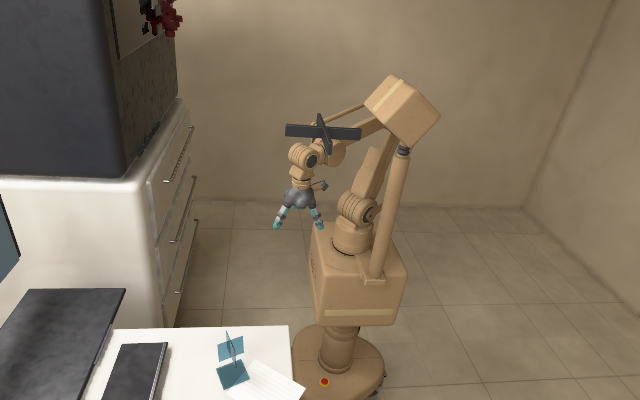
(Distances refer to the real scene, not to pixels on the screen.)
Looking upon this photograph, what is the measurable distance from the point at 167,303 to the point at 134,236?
1.777 ft

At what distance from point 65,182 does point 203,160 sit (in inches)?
75.59

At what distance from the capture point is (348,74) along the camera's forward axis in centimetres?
317.5

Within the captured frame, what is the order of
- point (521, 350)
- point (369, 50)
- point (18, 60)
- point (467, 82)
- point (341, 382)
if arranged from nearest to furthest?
point (18, 60), point (341, 382), point (521, 350), point (369, 50), point (467, 82)

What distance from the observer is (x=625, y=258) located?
9.793 feet

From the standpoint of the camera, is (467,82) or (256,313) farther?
(467,82)

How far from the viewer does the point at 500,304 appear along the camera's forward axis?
2819 millimetres

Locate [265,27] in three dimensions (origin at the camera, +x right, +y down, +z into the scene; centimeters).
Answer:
(-40.9, -129.4, 291.6)

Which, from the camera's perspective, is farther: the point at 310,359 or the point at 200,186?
the point at 200,186

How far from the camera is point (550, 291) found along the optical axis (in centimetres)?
301.0

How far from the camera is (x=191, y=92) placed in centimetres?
308.7

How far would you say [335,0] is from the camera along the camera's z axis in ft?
9.463

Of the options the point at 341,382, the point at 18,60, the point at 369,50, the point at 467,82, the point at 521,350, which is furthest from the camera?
the point at 467,82

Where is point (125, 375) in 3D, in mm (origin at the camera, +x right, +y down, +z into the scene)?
(-591, 533, 1181)

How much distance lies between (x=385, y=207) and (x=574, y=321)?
232.8cm

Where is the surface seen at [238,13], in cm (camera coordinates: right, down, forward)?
(-59.6, -136.5, 284.5)

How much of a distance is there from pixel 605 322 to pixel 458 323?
1.124m

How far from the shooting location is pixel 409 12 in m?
2.993

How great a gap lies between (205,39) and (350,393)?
8.430 ft

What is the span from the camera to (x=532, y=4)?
308.1 cm

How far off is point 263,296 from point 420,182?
1979 mm

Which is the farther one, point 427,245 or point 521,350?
point 427,245

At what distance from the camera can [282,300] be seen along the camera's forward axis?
2.612 meters
